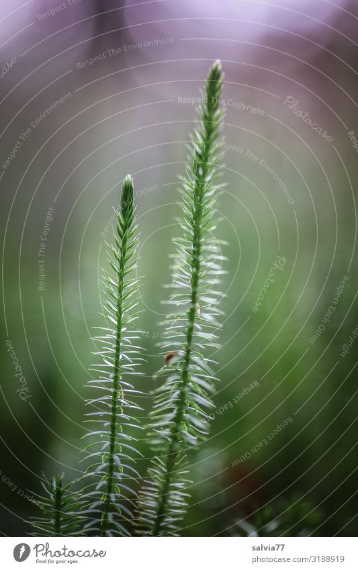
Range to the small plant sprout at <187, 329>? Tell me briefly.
From the lens, the small plant sprout at <187, 329> is about 11.7cm away.

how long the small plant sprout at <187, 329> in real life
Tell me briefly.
The physical length of the small plant sprout at <187, 329> comes to roughly 12.0cm.

